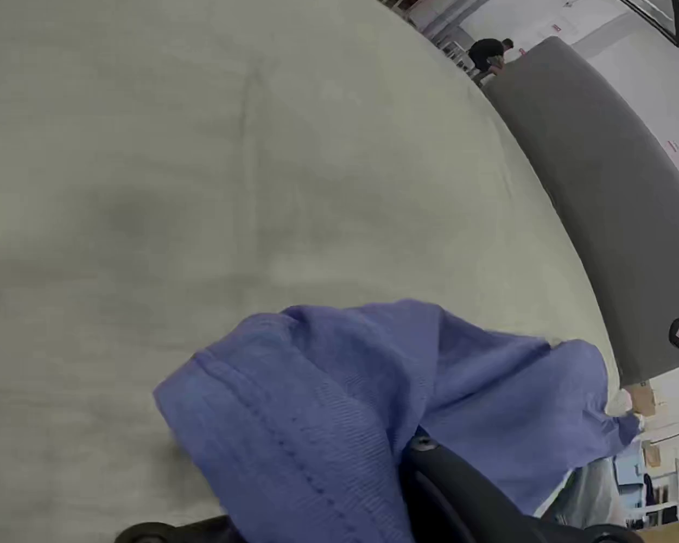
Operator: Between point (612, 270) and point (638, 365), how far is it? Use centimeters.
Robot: 32.9cm
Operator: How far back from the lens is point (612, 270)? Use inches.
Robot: 29.2in
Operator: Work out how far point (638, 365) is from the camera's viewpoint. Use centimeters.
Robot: 62.0cm
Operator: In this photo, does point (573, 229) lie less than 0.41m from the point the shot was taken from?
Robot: no
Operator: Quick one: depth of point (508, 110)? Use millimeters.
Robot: 1124mm
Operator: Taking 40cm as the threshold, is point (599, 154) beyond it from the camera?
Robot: yes
